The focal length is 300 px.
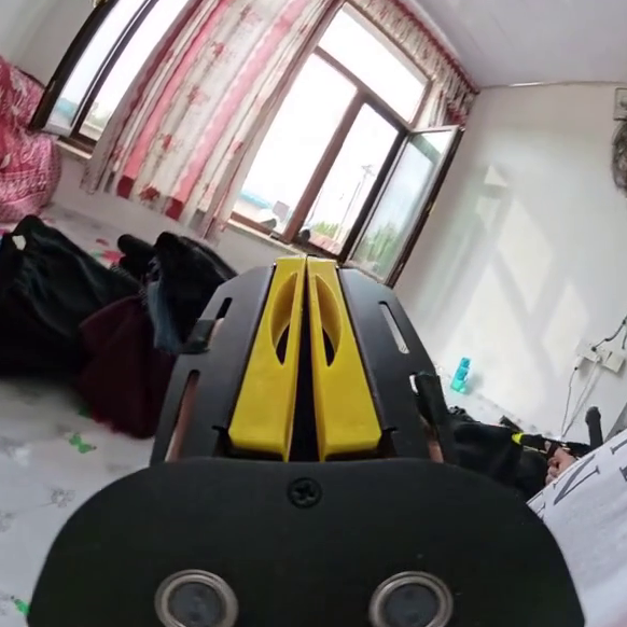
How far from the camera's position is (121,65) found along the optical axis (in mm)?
1505

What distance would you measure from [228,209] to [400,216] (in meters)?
1.794

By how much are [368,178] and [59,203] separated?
2.946 m

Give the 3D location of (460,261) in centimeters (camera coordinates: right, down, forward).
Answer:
(146.3, -47.6, 273.7)

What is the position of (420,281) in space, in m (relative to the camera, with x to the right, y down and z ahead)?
(1.137, -0.313, 3.053)

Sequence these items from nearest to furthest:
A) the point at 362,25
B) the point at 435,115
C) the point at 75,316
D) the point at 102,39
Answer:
the point at 75,316 → the point at 102,39 → the point at 362,25 → the point at 435,115

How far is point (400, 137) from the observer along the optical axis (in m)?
2.907

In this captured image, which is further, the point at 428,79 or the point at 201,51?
the point at 428,79

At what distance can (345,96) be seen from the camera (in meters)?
2.403

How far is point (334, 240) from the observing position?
3.146 metres

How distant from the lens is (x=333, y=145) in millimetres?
2609

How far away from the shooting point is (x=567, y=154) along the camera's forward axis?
189.5 centimetres

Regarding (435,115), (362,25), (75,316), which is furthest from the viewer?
(435,115)

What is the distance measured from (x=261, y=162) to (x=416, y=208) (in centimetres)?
163.2

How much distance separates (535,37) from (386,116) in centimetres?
180.8

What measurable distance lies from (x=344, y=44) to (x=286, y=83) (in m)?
0.866

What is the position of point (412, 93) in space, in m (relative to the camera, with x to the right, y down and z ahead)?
(1.138, -2.423, 2.651)

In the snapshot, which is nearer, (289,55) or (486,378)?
(289,55)

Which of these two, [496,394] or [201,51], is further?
[496,394]

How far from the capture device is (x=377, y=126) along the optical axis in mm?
2735

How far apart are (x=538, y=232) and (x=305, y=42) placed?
2683mm

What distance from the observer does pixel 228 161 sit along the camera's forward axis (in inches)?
81.13

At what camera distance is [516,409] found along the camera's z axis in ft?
7.034
